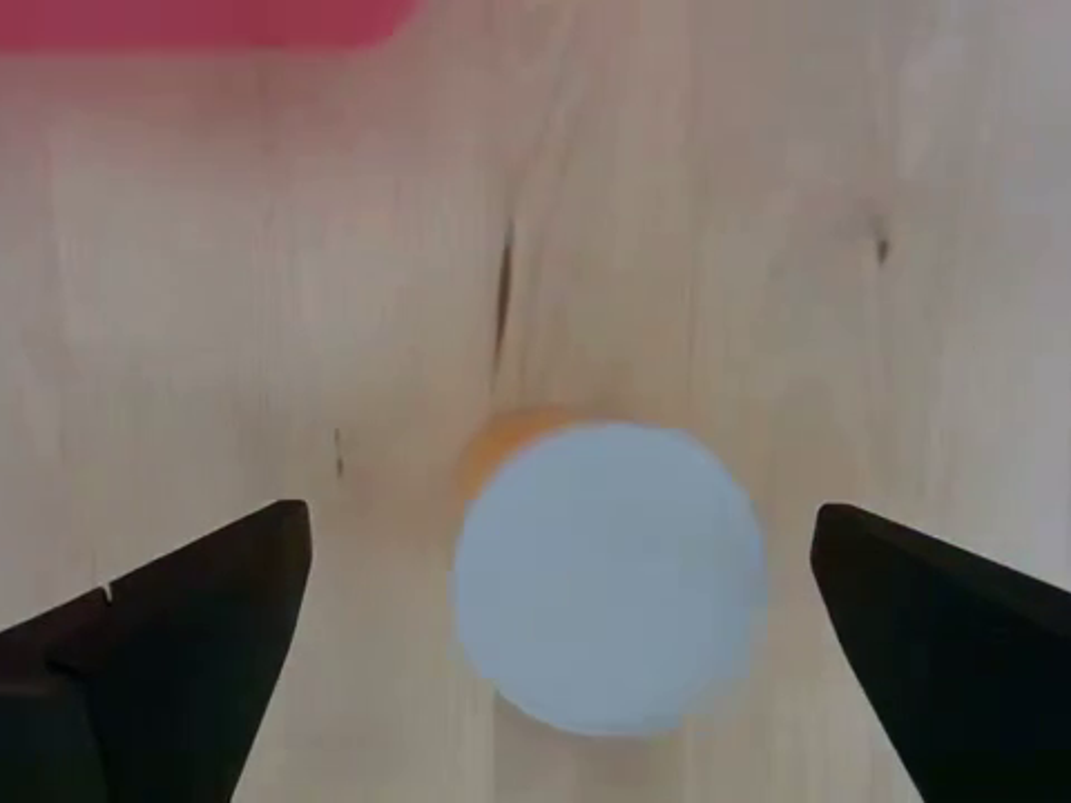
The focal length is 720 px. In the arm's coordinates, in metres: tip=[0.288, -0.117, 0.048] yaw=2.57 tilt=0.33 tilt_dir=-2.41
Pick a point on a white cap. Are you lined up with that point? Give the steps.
White cap: at (610, 572)
Where the gripper would land: (537, 535)
Gap right in the picture ≈ 0.009 m
Gap up in the picture ≈ -0.004 m
Picture right, in the arm's axes = (cos(yaw), sin(yaw)) = (cos(2.57), sin(2.57)) = (-0.841, 0.541)
Picture up, in the arm's axes = (-sin(yaw), cos(yaw)) = (-0.541, -0.841)
Move = gap right * picture right + gap up * picture up = 0.009 * (-0.841, 0.541) + (-0.004) * (-0.541, -0.841) = (-0.005, 0.008) m
New position = tip + move = (0.288, -0.117) + (-0.005, 0.008) = (0.283, -0.109) m
Length of the move = sqrt((-0.005)^2 + 0.008^2) = 0.009 m
Lined up (within 0.02 m)? 0.009 < 0.02, so yes
